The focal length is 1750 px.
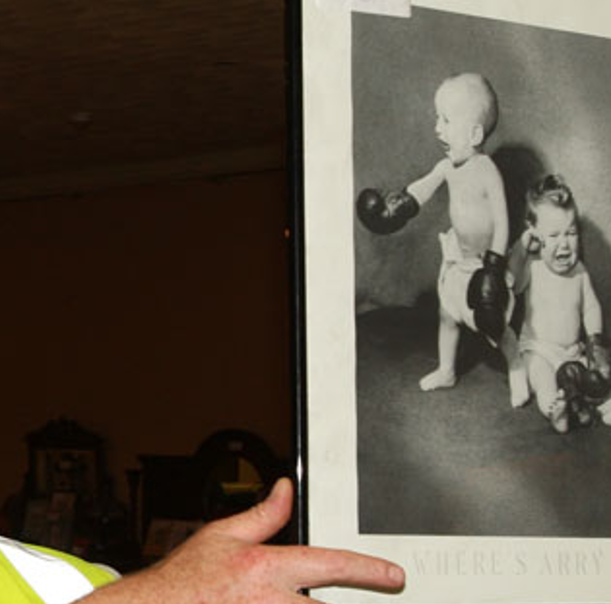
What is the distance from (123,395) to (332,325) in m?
9.30

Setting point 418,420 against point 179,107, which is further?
point 179,107

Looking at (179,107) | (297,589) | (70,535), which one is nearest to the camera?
(297,589)

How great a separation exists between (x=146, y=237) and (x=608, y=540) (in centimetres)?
915

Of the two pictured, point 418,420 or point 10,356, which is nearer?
point 418,420

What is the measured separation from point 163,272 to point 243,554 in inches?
362

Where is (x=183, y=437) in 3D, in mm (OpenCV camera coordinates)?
(-714, 793, 10173)

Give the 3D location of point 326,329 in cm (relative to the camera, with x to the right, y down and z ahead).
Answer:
(2, 2, 139)

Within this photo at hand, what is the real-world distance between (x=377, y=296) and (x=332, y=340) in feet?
0.19

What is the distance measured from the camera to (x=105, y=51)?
23.3ft

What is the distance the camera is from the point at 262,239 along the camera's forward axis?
9834 mm

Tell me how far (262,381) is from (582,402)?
820cm

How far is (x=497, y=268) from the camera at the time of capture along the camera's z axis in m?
1.49

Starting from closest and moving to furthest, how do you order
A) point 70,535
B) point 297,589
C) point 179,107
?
point 297,589, point 179,107, point 70,535

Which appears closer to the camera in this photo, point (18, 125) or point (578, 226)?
point (578, 226)

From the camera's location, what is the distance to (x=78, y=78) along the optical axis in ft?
25.0

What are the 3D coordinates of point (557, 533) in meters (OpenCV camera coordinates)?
(0.21, 0.20, 1.49)

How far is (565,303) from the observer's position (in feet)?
5.00

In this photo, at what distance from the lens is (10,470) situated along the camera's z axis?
11202 mm

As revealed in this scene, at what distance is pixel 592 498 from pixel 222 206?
8.66 m

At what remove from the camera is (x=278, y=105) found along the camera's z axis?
27.6 feet

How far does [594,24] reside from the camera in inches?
63.0

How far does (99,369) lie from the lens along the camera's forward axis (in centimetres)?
1079
